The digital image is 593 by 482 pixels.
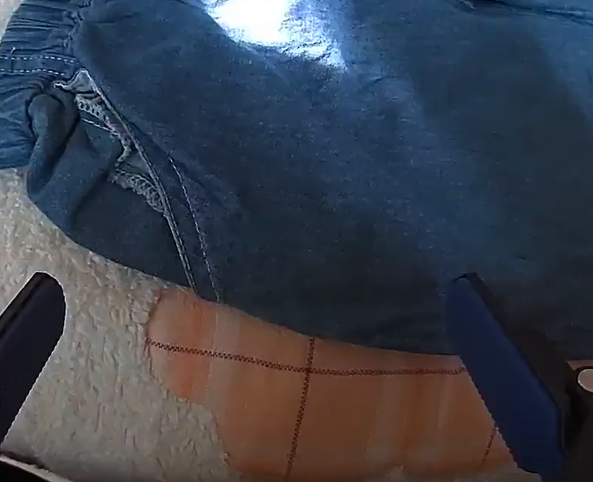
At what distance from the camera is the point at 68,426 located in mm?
137

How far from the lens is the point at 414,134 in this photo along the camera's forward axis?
0.176 metres

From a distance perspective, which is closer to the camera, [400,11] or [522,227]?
[522,227]

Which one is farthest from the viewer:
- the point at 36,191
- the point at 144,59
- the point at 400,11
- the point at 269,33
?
the point at 400,11

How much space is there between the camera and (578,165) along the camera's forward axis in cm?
18.4

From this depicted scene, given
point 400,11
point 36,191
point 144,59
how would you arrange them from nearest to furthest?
1. point 36,191
2. point 144,59
3. point 400,11

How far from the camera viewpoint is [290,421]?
150mm

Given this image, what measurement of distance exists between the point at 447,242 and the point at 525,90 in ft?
0.332

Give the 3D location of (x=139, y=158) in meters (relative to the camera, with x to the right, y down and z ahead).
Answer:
(-0.051, -0.026, 0.144)

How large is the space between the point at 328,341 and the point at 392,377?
0.026 meters

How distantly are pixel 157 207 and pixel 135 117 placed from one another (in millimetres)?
30

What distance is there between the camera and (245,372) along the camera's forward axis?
0.495ft

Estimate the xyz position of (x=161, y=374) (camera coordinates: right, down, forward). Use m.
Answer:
(-0.043, 0.045, 0.146)

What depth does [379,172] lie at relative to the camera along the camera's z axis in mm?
161

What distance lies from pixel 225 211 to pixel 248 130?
30mm

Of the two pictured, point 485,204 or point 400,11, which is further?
point 400,11

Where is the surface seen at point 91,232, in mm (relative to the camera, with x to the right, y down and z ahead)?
(-63, -1, 136)

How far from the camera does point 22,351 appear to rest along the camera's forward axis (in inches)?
3.31

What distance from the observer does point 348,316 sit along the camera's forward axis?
0.473 ft

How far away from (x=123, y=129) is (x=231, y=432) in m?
0.106

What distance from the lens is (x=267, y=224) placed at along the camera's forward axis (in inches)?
5.58

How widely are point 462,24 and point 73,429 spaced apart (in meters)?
0.245

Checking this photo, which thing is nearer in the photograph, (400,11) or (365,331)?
(365,331)
